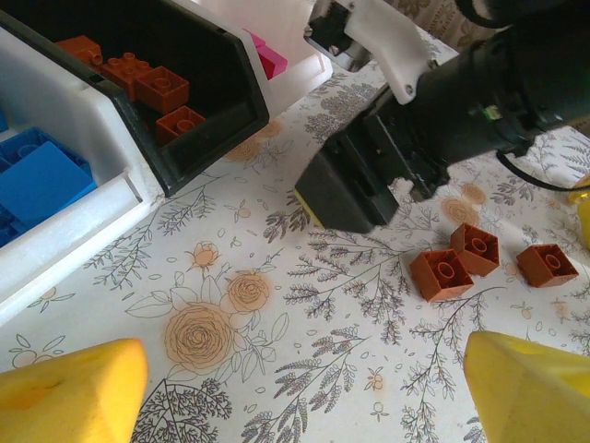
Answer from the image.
Is point 341,213 nearer to the camera than point 241,235, or the other way round?
point 341,213

Between point 134,357 and point 523,128, which is nearer the lens?
point 134,357

What distance separates point 356,203 from the camera?
213 mm

what is distance of point 352,137 to the camera
194 mm

From the camera, how far is point 183,413?
184 mm

Between point 134,357 and point 241,235, what's the distance?
173 mm

